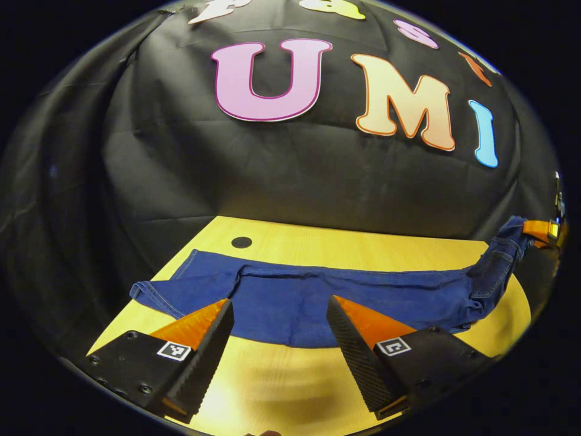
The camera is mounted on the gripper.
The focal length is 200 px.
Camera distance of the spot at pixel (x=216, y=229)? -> Somewhere near 57.5 centimetres.
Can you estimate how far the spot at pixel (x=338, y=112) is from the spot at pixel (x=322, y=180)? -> 21.6 centimetres
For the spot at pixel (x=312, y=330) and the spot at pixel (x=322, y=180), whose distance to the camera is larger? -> The spot at pixel (x=322, y=180) is the farther one.
